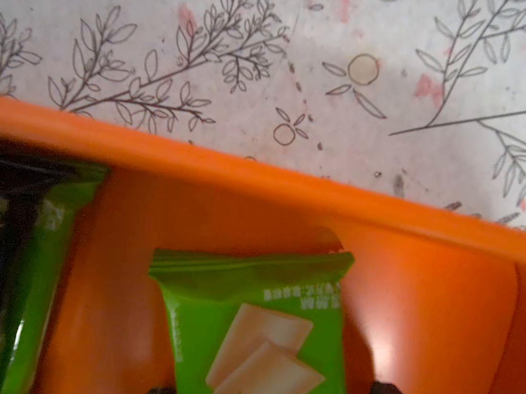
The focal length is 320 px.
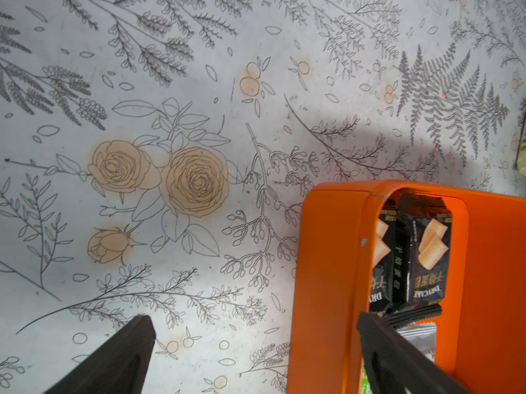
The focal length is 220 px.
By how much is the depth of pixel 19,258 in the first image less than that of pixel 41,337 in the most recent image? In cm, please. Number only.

3.9

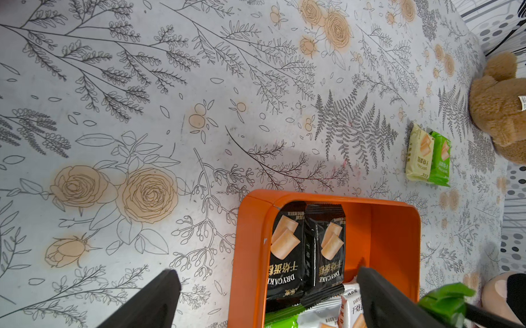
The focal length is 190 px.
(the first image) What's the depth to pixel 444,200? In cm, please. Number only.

9.5

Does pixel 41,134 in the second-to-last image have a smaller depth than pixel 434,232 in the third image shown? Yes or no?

yes

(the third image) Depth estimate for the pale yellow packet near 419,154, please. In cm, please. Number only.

29.0

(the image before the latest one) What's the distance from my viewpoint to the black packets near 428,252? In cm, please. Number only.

15.7

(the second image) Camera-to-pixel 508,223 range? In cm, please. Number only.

19.8

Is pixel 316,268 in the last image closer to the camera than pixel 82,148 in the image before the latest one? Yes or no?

no

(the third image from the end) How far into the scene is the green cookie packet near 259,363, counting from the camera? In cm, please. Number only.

7.6

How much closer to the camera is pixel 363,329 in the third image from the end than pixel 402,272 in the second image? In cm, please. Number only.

5.8

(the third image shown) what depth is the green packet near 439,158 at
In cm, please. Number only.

31.3

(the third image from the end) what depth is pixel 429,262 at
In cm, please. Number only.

9.5

